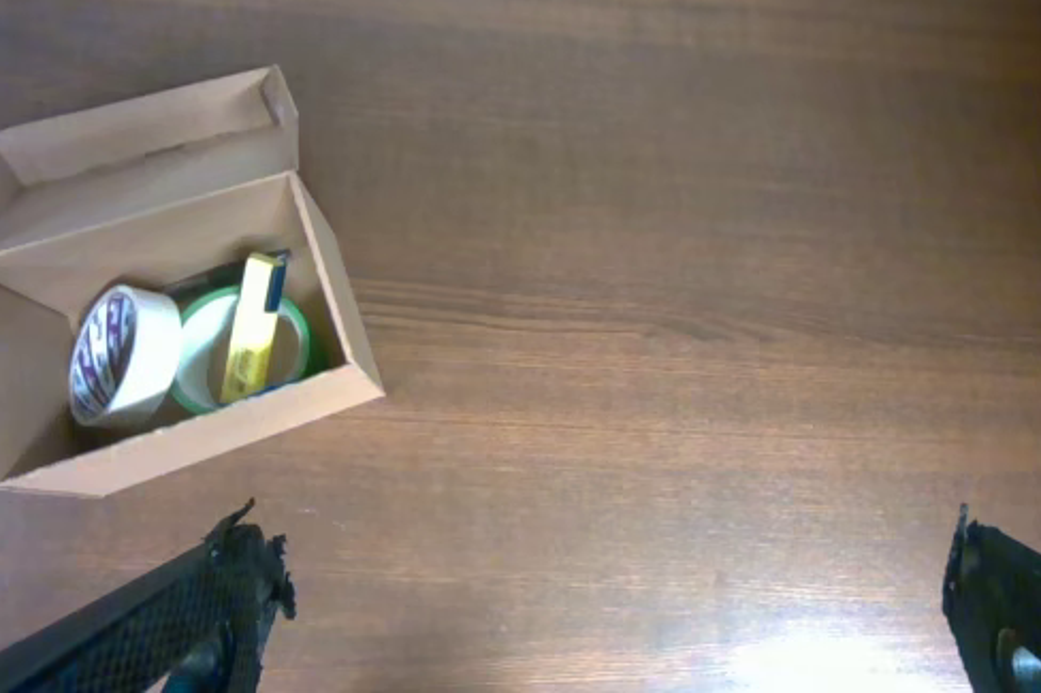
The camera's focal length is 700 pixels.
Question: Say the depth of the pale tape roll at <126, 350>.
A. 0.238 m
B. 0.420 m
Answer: B

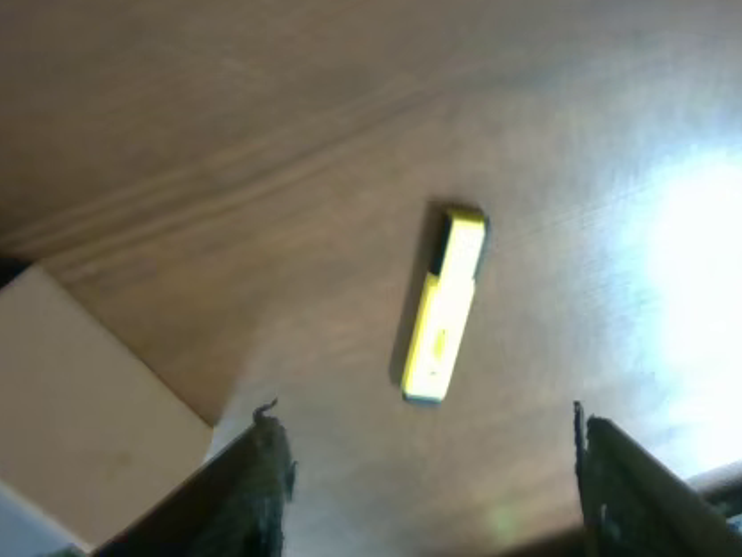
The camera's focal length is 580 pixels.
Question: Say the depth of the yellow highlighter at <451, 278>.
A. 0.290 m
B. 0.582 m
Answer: A

